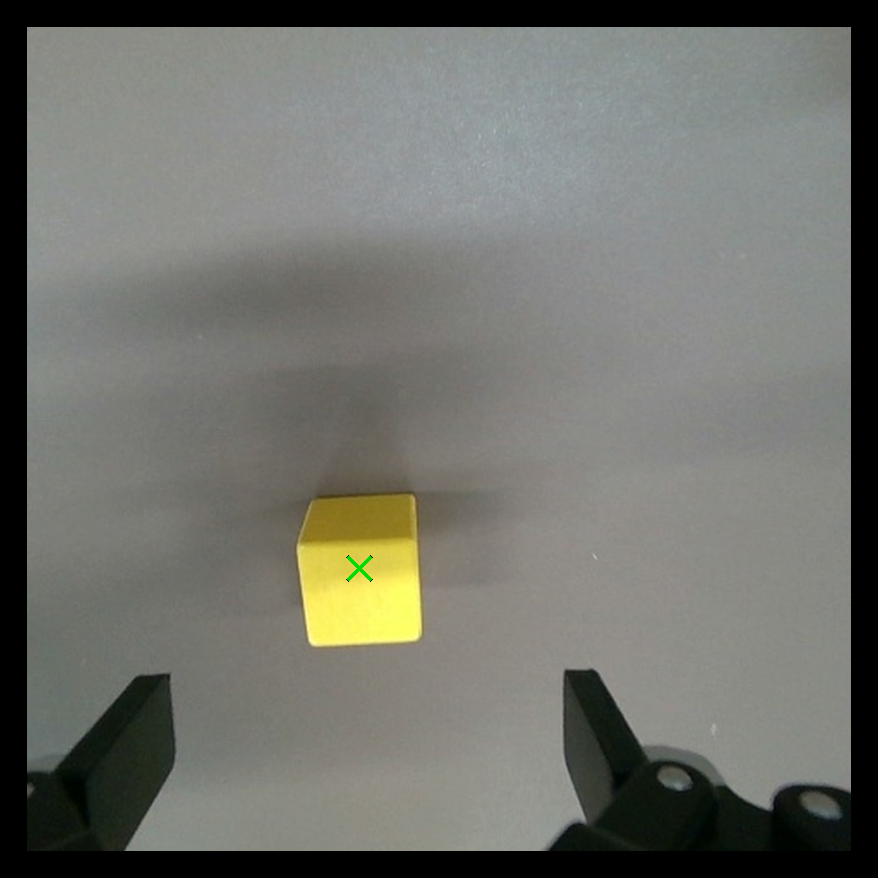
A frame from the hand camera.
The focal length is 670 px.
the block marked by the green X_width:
5.0 cm.
